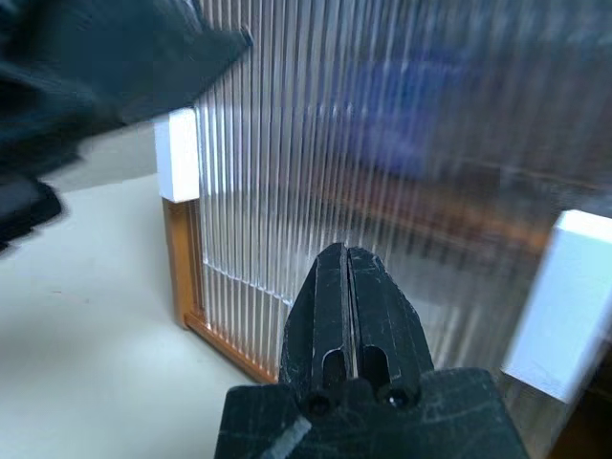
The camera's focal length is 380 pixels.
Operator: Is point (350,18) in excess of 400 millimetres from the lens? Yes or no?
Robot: no
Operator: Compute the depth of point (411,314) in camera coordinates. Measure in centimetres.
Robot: 8.3 centimetres
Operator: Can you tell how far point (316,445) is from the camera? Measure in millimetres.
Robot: 58 millimetres
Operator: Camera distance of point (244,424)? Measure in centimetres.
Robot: 6.1 centimetres
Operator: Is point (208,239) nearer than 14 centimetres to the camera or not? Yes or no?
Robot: no
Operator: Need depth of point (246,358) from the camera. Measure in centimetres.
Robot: 28.7 centimetres
